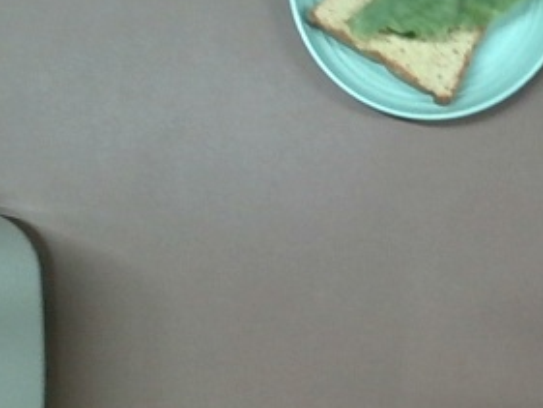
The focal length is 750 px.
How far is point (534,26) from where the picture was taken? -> 0.528 m.
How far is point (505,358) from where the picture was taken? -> 0.541 m.
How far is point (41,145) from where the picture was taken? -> 0.613 m.
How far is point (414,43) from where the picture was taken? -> 0.533 m.
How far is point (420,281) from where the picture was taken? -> 0.555 m.
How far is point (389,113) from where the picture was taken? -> 0.545 m.
